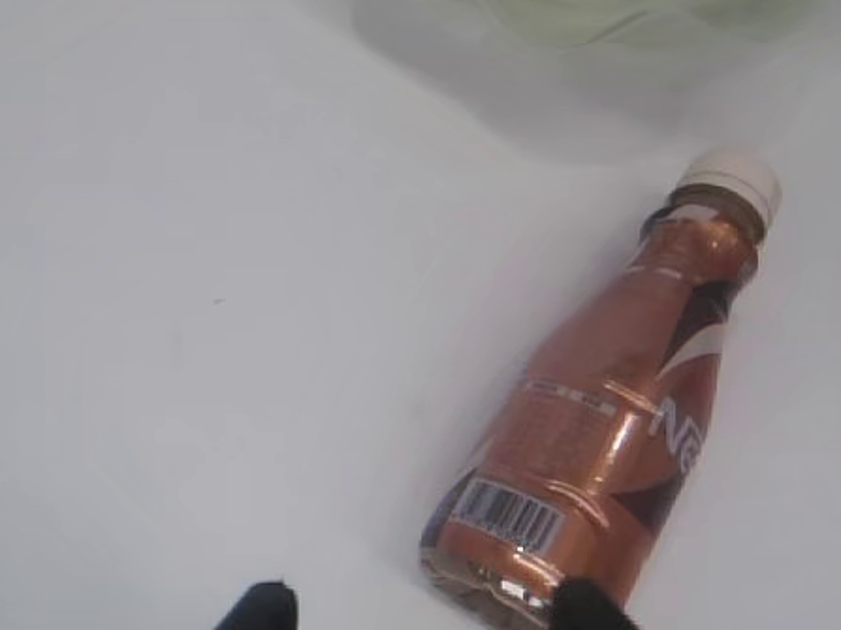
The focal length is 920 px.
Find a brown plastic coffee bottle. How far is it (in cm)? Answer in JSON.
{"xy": [567, 491], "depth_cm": 23.7}
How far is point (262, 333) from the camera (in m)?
0.306
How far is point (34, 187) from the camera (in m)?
0.317
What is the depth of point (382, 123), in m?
0.336
